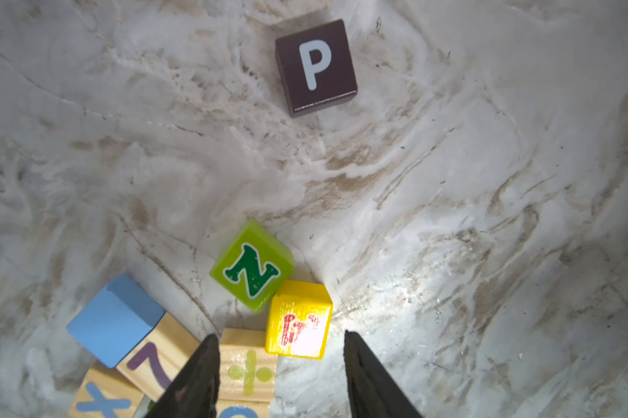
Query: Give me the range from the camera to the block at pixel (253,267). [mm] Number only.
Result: 113
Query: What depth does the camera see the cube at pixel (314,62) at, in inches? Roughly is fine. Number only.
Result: 4
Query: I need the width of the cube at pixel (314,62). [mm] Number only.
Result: 31
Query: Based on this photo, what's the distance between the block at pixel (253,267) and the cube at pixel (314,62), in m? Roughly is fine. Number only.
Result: 0.09
